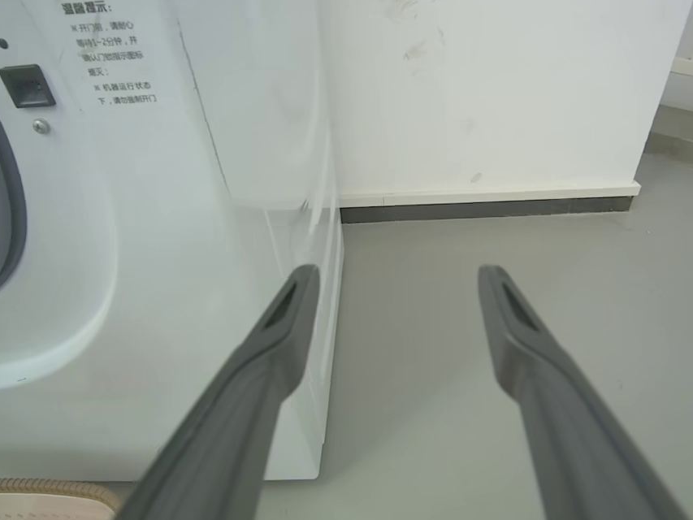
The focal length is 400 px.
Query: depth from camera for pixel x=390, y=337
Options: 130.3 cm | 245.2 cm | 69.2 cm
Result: 69.2 cm
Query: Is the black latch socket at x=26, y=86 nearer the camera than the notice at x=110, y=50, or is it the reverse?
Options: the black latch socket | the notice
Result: the notice
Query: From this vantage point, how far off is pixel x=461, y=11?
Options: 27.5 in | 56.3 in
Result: 27.5 in
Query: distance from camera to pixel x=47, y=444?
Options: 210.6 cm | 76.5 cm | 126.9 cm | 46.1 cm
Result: 46.1 cm
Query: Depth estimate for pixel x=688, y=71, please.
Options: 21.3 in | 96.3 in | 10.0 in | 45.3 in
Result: 45.3 in
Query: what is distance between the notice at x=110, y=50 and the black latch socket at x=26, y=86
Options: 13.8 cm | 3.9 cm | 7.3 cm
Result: 7.3 cm
